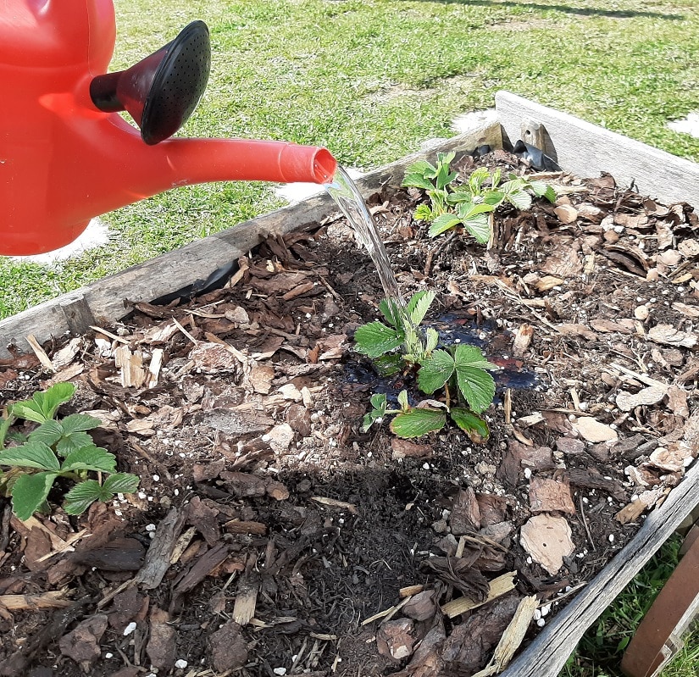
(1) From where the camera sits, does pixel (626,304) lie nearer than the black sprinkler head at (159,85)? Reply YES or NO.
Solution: NO
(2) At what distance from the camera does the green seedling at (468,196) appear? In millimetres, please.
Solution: around 1346 millimetres
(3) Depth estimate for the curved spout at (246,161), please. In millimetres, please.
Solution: around 873 millimetres
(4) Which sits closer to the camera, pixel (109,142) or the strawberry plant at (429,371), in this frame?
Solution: pixel (109,142)
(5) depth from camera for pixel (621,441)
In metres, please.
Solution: around 1.049 metres
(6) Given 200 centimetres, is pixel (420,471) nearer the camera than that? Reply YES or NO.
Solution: YES
